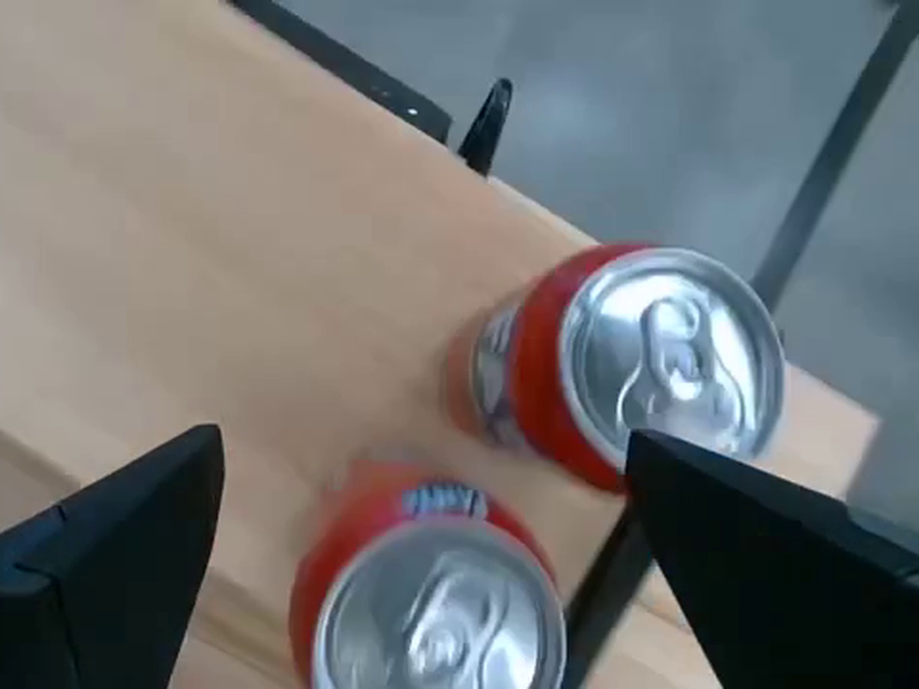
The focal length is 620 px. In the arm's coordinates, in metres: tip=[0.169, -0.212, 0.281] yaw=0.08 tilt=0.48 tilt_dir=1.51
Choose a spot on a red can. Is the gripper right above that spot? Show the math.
Red can: pixel (632, 343)
Going straight down, the gripper lands at: (383, 432)
Error right in the image ≈ 0.046 m
Error up in the image ≈ 0.021 m
Image right, in the arm's axes = (cos(yaw), sin(yaw)) = (cos(0.08), sin(0.08)) = (0.997, 0.080)
Image up, in the arm's axes = (-sin(yaw), cos(yaw)) = (-0.080, 0.997)
Move = error right × image right + error up × image up = 0.046 × (0.997, 0.080) + 0.021 × (-0.080, 0.997) = (0.044, 0.025) m
New position = tip + move = (0.169, -0.212) + (0.044, 0.025) = (0.213, -0.187) m
Distance to move = √(0.044² + 0.025²) = 0.051 m
Lined up (within 0.02 m)? 0.051 ≥ 0.02, so no
